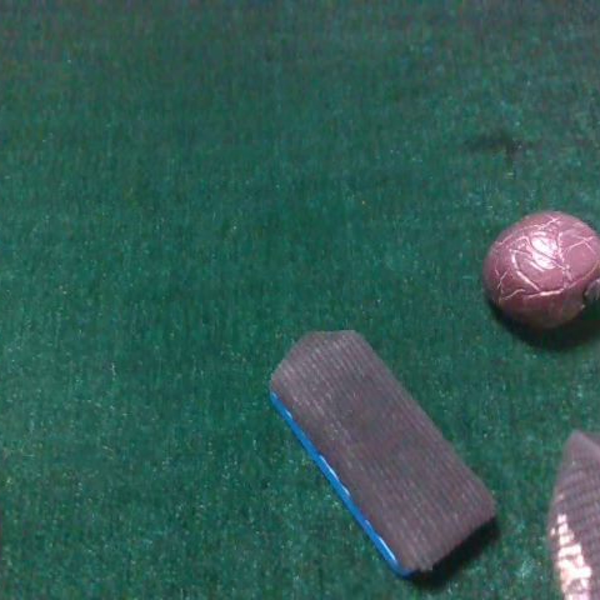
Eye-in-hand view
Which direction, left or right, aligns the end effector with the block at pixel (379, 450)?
Right.
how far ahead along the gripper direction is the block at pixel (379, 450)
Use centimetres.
The block at pixel (379, 450) is 18.6 centimetres ahead.
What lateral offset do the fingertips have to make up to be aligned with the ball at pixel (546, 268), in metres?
0.145 metres right, roughly.
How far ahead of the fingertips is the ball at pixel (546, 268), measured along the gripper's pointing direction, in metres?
Around 0.251 metres forward.
